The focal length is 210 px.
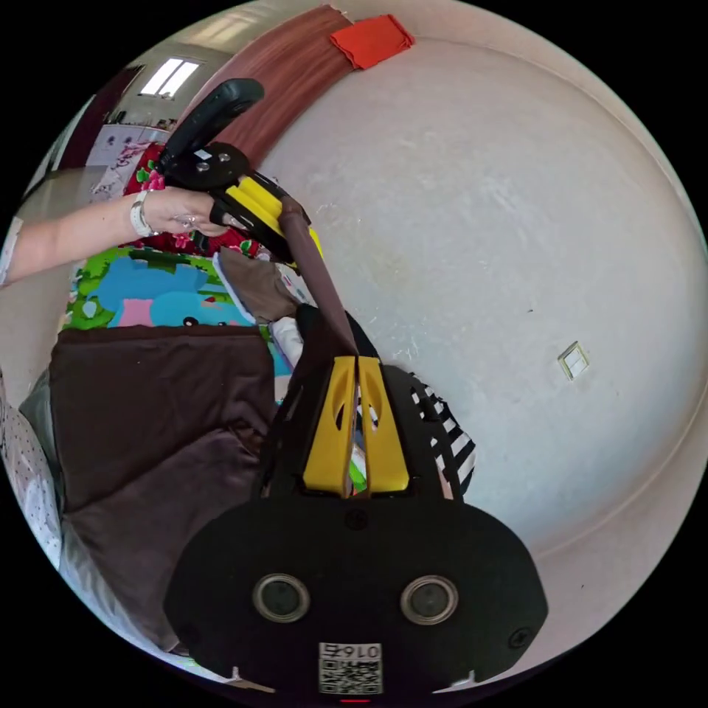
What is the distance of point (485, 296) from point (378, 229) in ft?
1.998

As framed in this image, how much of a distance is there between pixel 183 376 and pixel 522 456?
1.416 meters

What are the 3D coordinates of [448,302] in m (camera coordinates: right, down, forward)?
(0.408, -0.265, 0.847)

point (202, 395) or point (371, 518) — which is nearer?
point (371, 518)

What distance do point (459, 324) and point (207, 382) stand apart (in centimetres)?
96.9

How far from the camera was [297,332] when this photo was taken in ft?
2.573

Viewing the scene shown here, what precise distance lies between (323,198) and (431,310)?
3.106 ft

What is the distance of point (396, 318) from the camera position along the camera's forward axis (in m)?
0.985

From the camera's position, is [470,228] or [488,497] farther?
[488,497]

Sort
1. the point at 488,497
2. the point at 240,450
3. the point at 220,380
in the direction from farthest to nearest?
the point at 488,497, the point at 220,380, the point at 240,450

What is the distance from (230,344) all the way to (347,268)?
28.39 inches

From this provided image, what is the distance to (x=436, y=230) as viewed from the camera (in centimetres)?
79.6

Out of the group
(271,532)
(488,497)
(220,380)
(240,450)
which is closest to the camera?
(271,532)

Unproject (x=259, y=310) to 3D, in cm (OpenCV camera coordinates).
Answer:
(-40.6, -21.9, 79.8)

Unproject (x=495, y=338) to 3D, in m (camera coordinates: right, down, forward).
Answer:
(0.595, -0.102, 0.774)

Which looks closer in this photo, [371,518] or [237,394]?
[371,518]

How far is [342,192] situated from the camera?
0.968 meters

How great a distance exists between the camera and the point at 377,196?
0.885m

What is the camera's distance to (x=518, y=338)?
0.722 meters

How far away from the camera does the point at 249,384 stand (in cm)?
58.7

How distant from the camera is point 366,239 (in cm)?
97.4

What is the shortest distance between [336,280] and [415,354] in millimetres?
587

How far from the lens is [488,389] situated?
32.51 inches
